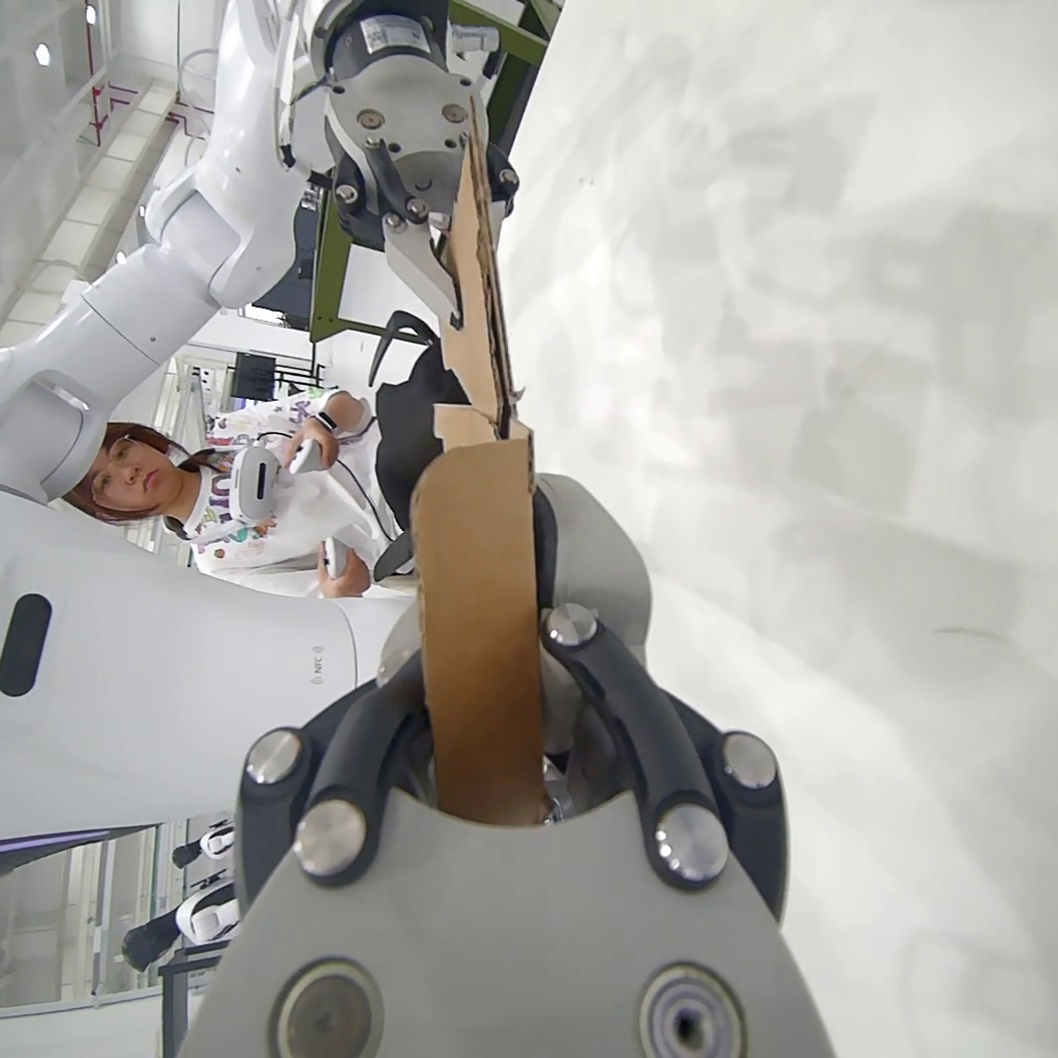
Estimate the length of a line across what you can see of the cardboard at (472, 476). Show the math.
True size ≈ 1.9 cm
Endpoints: (421, 478), (532, 474)
Apparent size = √((532 − 421)² + (478 − 474)²) = 111 px
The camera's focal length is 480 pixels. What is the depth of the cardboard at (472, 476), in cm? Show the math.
Depth = focal length × true size ÷ apparent size = 480 × 1.9 ÷ 111 = 8.2 cm
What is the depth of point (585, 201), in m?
0.420
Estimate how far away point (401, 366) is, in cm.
109.3
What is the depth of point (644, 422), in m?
0.351
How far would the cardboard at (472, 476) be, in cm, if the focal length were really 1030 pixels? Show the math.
Depth = focal length × true size ÷ apparent size = 1030 × 1.9 ÷ 111 = 17.6 cm
